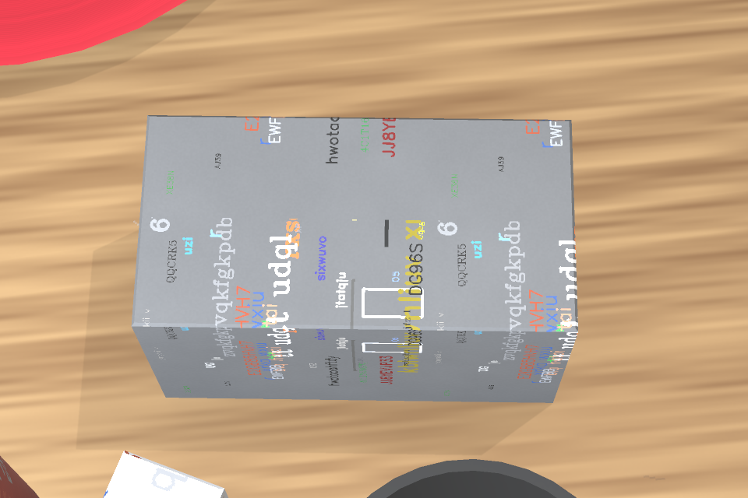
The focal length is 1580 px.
In camera coordinates, the box at (x=357, y=257) has a depth of 43.7 cm.
In camera coordinates, the spot at pixel (x=535, y=461) has a depth of 49.0 cm.
In camera coordinates, the spot at pixel (x=518, y=36) has a depth of 54.4 cm.
In camera coordinates, the spot at pixel (x=429, y=271) has a depth of 43.5 cm.
